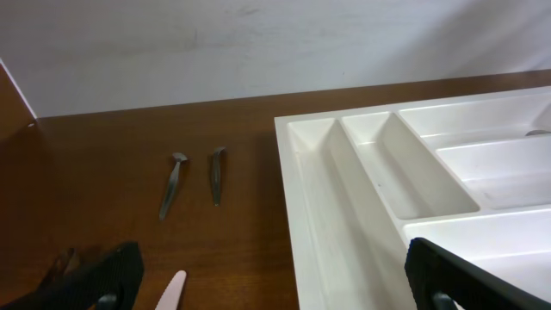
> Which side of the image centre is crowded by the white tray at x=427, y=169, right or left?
right
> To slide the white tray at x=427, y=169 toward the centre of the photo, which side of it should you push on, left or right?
right
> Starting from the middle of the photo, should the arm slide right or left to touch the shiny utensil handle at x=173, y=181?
left
